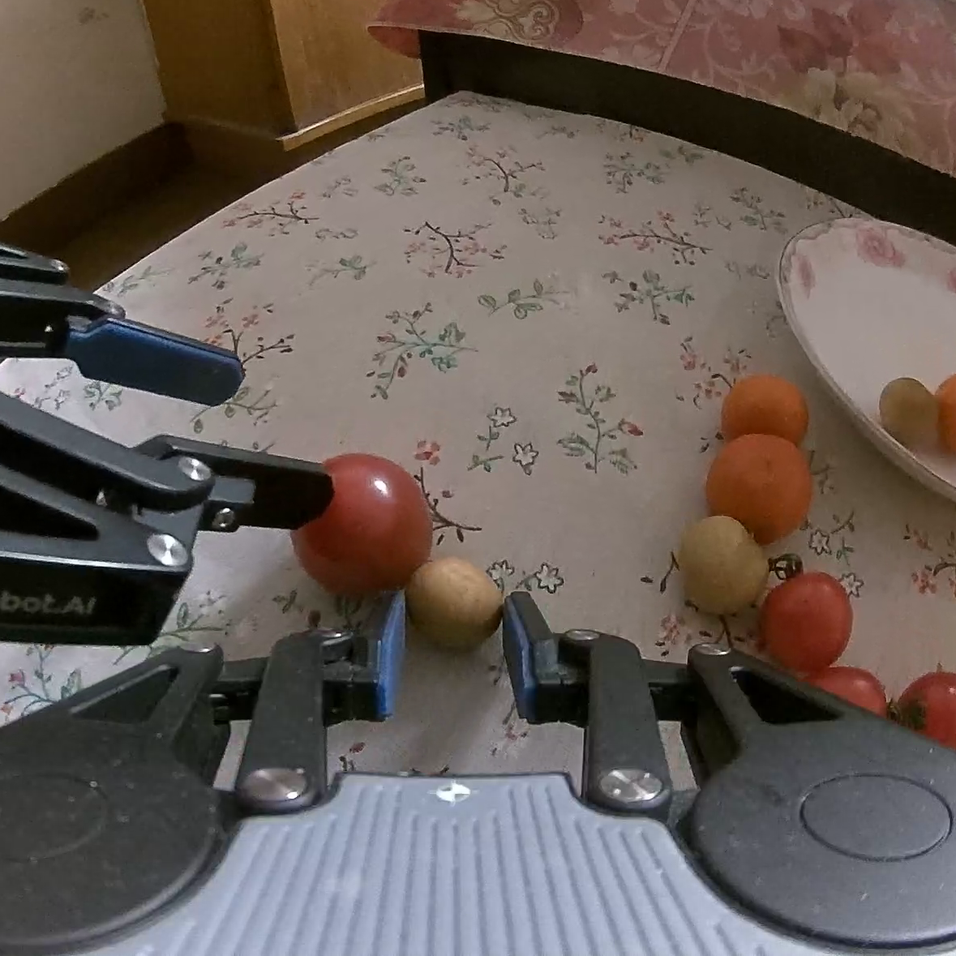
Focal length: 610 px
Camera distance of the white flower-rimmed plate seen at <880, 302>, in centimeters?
I'd say 23.5 cm.

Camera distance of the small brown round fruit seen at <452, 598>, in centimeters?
I'd say 14.8 cm.

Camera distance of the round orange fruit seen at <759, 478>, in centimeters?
I'd say 16.8 cm.

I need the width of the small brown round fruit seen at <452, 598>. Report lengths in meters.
0.026 m

